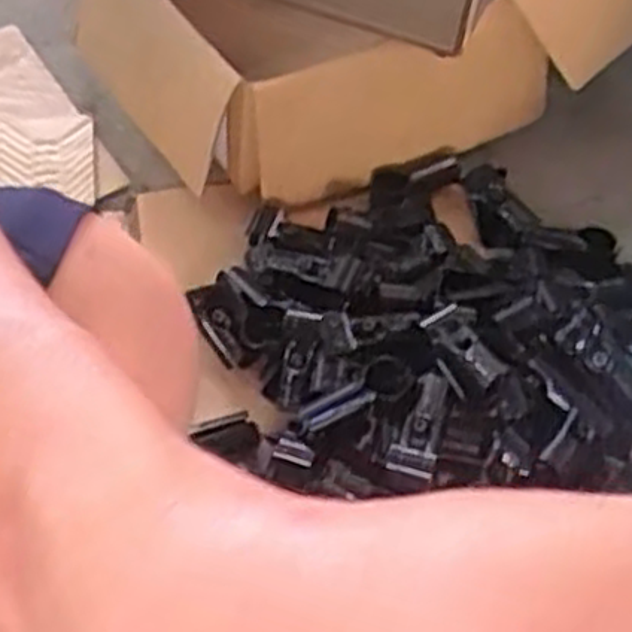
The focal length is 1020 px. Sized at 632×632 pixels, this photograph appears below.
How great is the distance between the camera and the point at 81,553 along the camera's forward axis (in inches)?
6.06

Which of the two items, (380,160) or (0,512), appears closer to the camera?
(0,512)

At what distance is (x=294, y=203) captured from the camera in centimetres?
92.6

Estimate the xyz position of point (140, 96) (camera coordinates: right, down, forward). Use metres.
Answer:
(-0.172, -0.217, 0.980)

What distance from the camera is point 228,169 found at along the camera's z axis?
0.95 meters

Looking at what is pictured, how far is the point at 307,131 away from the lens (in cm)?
91.2

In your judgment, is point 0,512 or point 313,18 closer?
point 0,512

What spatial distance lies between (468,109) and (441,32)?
0.327ft

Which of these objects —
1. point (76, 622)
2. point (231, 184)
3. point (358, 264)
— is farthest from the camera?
point (231, 184)

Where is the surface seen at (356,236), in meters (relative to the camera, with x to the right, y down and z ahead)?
(0.035, -0.070, 0.891)

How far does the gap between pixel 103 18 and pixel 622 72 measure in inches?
20.13

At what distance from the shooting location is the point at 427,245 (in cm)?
90.1

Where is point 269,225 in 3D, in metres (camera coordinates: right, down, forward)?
(-0.042, -0.081, 0.908)

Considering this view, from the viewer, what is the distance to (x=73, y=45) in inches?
41.12

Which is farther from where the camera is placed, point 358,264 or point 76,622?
point 358,264

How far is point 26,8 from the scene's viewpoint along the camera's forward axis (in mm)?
1101

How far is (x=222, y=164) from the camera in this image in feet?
3.10

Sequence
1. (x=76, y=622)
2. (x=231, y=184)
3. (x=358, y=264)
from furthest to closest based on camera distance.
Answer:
(x=231, y=184) → (x=358, y=264) → (x=76, y=622)

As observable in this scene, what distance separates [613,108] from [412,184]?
213 millimetres

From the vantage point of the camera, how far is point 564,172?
1.01 metres

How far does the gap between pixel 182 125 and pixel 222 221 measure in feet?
0.37

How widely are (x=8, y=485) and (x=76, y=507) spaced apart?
1.8cm

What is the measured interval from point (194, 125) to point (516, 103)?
30.2 centimetres
